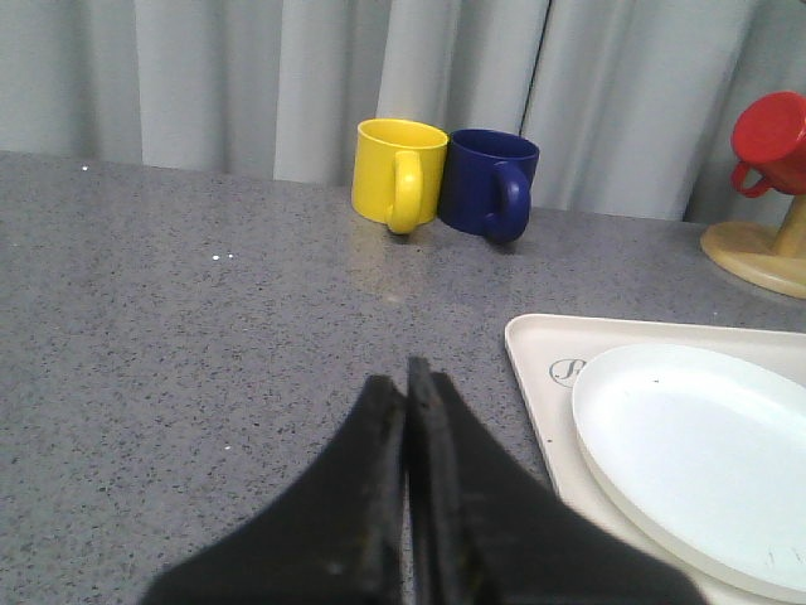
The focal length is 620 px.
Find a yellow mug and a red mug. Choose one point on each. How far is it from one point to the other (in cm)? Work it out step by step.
Yellow mug: at (398, 151), depth ≈ 55.9 cm
Red mug: at (768, 139), depth ≈ 52.3 cm
Difference in the image plane ≈ 31.1 cm
Depth difference = 55.9 − 52.3 = 3.6 cm
Distance = √(difference in the image plane² + depth difference²) = √(31.1² + 3.6²) = 31.3 cm
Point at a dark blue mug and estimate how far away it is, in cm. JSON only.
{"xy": [491, 164], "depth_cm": 56.3}
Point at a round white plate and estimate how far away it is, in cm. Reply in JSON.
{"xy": [693, 434], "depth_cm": 38.2}
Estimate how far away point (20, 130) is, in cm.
63.7
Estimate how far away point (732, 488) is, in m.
0.34
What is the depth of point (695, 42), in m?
0.60
